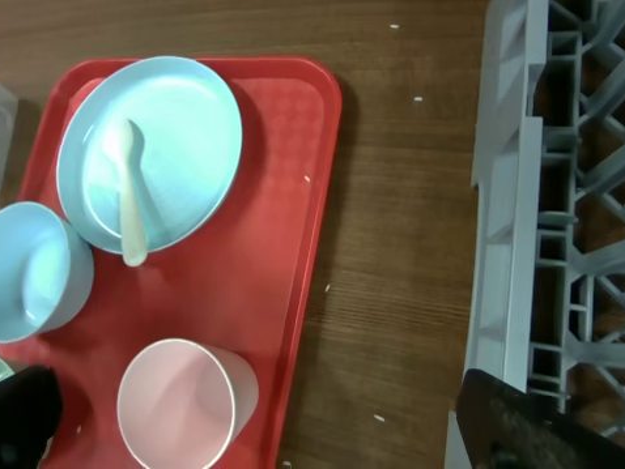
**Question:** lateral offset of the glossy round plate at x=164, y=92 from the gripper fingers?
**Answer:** 8.8 cm left or so.

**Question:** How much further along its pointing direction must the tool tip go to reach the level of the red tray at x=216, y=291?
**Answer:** Estimated 21.9 cm.

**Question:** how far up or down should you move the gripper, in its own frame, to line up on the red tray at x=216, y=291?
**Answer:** Move the gripper 11.4 cm down.

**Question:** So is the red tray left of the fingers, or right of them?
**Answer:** Hmm, left.

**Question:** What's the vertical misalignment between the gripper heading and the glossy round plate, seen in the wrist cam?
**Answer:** 2.6 cm up relative to the gripper axis.

